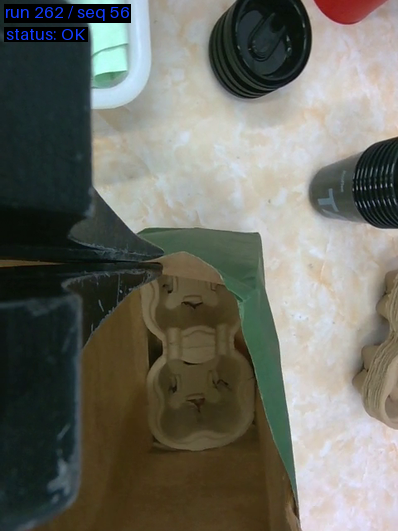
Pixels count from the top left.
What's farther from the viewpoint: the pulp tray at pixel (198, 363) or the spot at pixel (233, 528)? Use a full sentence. Of the pulp tray at pixel (198, 363) and the spot at pixel (233, 528), the more remote from the camera is the pulp tray at pixel (198, 363).
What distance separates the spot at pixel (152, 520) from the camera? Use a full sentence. In camera coordinates, the spot at pixel (152, 520) has a depth of 27.2 cm.
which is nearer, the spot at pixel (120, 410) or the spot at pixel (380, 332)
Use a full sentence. Of the spot at pixel (120, 410) and the spot at pixel (380, 332), the lower depth value goes to the spot at pixel (120, 410).
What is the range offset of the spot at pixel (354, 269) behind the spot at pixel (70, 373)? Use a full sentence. The front-to-back separation from the spot at pixel (70, 373) back to the spot at pixel (354, 269) is 44.7 cm.
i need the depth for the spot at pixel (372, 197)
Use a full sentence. The z-distance from the camera to the spot at pixel (372, 197) is 33.2 cm.
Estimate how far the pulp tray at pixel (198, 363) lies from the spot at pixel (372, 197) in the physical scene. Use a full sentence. The real-world distance between the spot at pixel (372, 197) and the pulp tray at pixel (198, 363) is approximately 23.2 cm.
